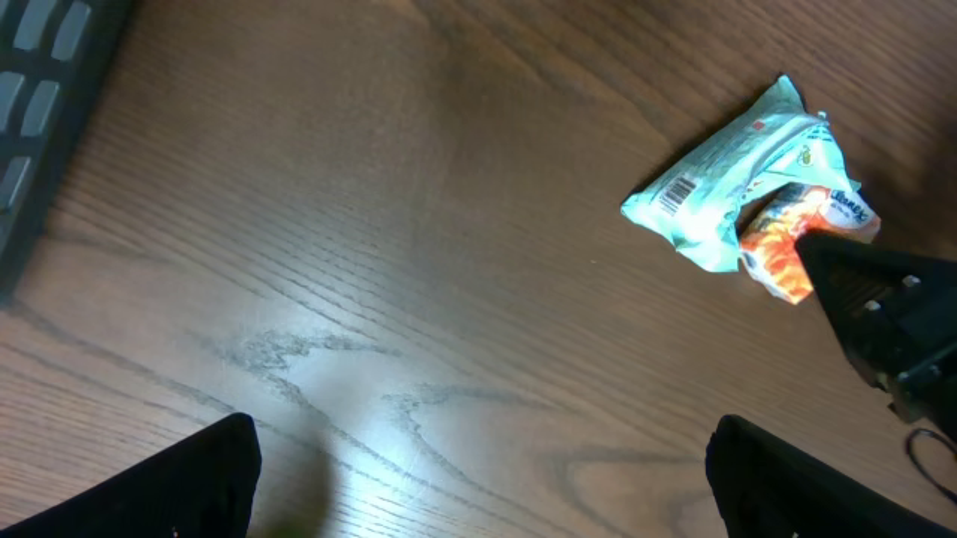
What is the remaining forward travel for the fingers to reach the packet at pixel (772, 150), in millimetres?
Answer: 194 millimetres forward.
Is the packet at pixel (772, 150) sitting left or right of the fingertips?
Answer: Right, that's it.
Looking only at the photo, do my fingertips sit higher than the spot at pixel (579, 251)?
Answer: No.
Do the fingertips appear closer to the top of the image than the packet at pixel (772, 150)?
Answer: No.
